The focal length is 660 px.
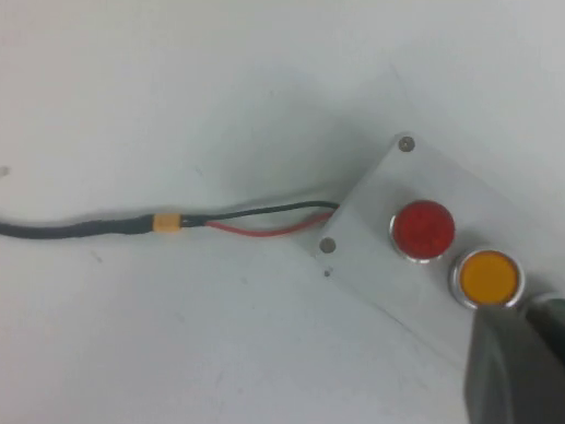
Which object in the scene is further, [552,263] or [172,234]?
[172,234]

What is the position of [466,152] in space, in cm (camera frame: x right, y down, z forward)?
(10.1, -3.3, 37.1)

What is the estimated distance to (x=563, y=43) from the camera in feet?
1.234

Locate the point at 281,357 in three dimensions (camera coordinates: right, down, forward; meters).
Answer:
(-0.001, 0.082, 0.366)

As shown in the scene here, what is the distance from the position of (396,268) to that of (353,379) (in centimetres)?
9.4

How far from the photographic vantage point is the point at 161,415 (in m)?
0.368

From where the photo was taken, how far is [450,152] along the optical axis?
1.219ft

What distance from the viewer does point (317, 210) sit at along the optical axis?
0.373 meters

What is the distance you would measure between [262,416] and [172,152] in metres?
0.159

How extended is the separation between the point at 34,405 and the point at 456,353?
0.236 metres

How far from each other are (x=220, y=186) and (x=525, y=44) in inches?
7.40

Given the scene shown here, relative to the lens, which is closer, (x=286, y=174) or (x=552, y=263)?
(x=552, y=263)

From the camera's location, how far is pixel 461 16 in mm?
383

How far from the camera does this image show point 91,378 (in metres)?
0.373

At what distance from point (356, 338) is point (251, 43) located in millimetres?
181

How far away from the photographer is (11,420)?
1.220 feet

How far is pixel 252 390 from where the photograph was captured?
1.200 ft

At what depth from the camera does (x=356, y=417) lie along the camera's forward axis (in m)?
0.360

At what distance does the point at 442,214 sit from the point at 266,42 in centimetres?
16.7

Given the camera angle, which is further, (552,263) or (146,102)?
(146,102)

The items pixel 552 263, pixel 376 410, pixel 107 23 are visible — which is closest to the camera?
pixel 552 263

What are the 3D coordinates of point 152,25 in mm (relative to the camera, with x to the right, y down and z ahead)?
(-78, -111, 398)

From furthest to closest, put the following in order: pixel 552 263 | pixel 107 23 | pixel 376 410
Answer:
pixel 107 23
pixel 376 410
pixel 552 263
